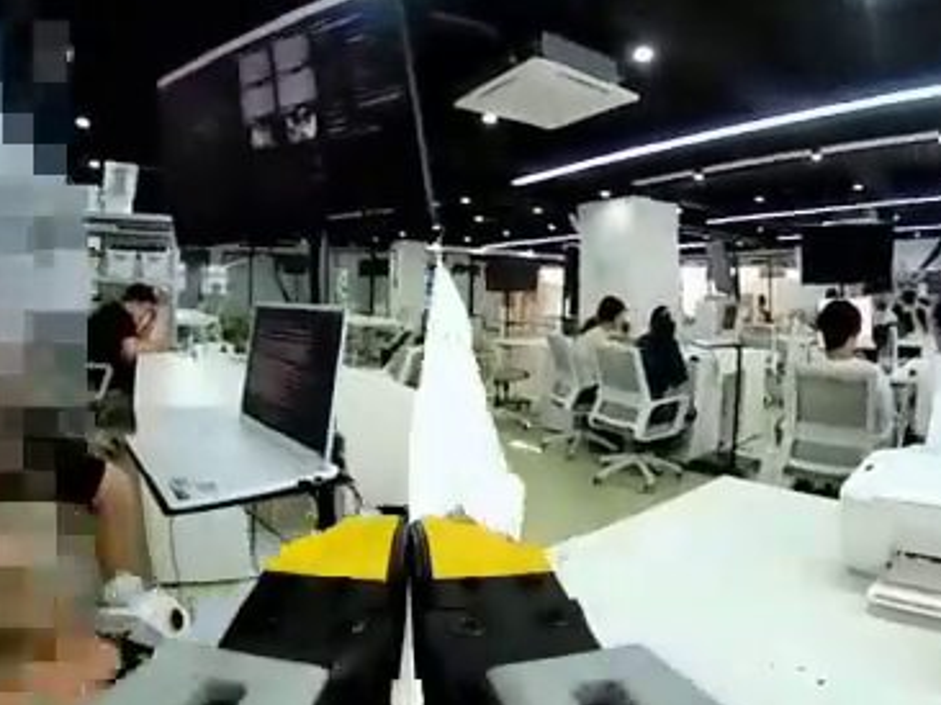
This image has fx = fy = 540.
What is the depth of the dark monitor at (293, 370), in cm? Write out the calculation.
True size ≈ 21.6 cm
Edges: (285, 436), (301, 308)
Apparent size = √((301 − 285)² + (436 − 308)²) = 129 px
Depth = focal length × true size / apparent size = 540 × 21.6 / 129 = 90.4 cm
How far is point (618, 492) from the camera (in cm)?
282.7
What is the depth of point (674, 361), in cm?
293.9
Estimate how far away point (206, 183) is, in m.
0.950
